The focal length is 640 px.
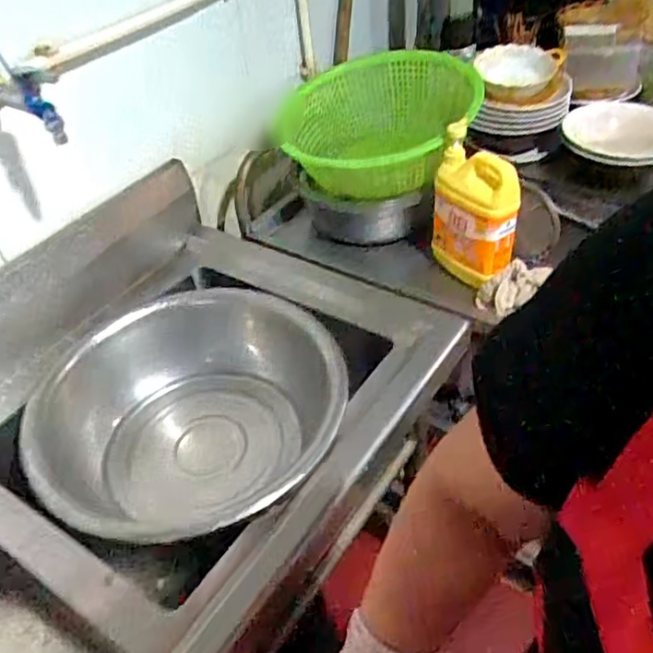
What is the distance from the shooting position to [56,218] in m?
1.253

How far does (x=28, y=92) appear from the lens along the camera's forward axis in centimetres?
76.1

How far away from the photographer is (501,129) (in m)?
1.242

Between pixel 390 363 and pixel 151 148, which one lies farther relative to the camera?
pixel 151 148

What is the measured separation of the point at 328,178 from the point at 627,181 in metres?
0.550

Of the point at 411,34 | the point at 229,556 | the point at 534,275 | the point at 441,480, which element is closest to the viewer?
the point at 441,480

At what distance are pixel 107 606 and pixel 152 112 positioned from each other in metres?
0.887

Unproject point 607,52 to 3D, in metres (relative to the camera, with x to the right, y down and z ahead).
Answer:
(0.558, -0.546, 1.273)

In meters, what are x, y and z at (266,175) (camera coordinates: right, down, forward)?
(-0.125, -0.313, 1.329)

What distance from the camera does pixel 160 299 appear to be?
110.7 centimetres

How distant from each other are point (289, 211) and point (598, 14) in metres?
0.870

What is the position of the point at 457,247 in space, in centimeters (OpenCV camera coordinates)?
(21.7, -13.1, 106.4)

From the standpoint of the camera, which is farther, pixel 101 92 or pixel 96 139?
pixel 96 139

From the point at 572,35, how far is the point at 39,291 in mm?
1081

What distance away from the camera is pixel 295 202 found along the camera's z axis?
1278 millimetres

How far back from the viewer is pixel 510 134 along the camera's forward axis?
125.6 cm

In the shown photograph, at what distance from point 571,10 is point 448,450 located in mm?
1316

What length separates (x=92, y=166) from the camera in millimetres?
1226

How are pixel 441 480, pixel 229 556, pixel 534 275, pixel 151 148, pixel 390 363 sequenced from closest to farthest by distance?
pixel 441 480 → pixel 229 556 → pixel 390 363 → pixel 534 275 → pixel 151 148

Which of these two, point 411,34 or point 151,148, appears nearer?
point 151,148

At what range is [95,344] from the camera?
1.067m

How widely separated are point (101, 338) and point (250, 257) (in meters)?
0.327

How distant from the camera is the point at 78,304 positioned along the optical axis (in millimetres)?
1071
